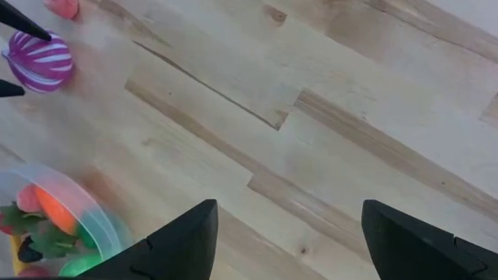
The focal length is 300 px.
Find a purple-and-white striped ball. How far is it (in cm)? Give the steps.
Pixel: (39, 60)
Opposite edges: (18, 79), (60, 37)
Span in pixels = √((60 - 18)² + (79 - 37)²) = 59 px
True span ≈ 5.3 cm
Distance = focal length · true span / span in pixels = 300 · 5.3 / 59 = 26.9 cm
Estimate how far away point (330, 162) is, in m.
0.253
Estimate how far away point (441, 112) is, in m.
0.232
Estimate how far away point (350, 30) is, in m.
0.242
